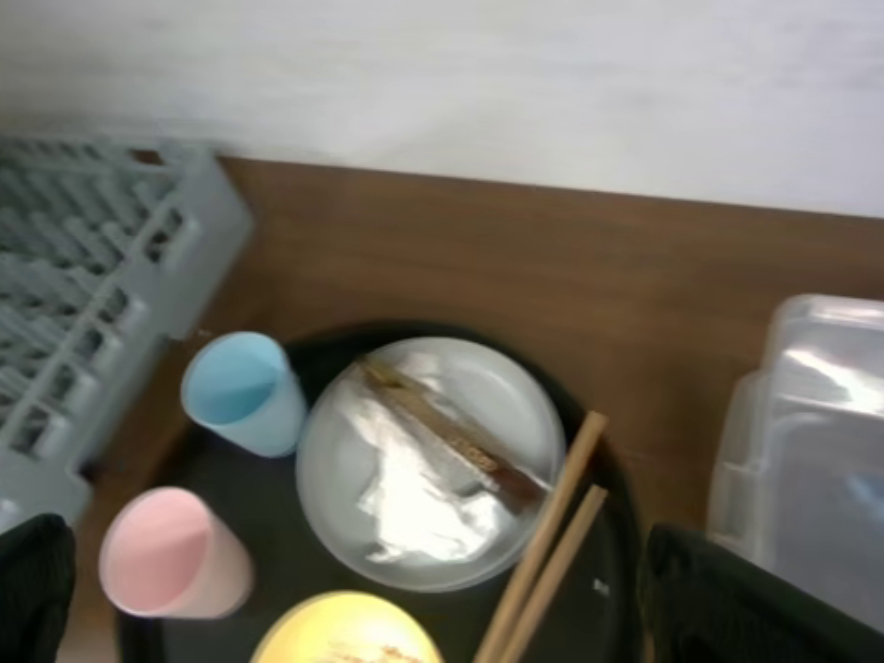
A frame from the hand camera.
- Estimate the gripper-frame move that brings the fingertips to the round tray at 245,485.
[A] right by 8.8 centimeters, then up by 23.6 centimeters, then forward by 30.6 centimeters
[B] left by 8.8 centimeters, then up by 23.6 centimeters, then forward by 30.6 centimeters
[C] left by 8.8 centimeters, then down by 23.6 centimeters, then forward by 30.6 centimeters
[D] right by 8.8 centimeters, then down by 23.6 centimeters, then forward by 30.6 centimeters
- C
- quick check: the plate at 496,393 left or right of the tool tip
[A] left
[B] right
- B
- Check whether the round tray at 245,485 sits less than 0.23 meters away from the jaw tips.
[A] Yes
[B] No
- B
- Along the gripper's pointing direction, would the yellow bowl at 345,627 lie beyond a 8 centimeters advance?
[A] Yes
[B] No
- A
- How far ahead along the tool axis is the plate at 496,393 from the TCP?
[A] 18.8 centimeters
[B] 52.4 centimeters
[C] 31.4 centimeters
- C
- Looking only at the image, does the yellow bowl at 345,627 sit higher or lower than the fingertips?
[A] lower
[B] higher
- A
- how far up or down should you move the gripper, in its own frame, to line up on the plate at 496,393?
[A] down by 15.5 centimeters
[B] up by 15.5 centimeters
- A
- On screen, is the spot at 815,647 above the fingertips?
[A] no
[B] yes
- A
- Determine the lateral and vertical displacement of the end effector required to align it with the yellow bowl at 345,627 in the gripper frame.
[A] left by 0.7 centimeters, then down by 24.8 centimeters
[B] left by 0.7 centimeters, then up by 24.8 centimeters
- A
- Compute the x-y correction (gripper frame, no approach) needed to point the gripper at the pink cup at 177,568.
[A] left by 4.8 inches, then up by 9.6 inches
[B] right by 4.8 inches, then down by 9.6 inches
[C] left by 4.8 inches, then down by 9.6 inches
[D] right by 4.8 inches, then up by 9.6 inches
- C
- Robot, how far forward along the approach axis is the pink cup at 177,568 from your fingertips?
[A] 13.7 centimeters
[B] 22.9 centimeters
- B
